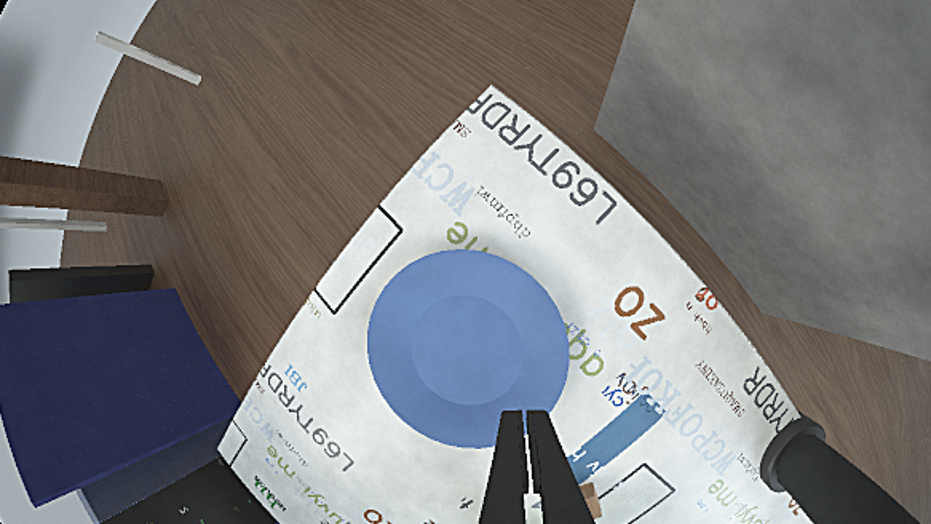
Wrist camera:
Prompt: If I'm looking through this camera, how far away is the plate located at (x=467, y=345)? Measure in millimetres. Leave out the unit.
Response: 292

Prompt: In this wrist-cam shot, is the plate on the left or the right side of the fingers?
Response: left

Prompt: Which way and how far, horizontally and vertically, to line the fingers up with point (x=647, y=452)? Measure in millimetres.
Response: right: 137 / down: 168

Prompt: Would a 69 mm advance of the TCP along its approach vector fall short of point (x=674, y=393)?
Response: Yes

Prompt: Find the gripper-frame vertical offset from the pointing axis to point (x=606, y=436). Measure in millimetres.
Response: down: 149

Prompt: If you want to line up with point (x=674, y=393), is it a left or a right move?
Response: right

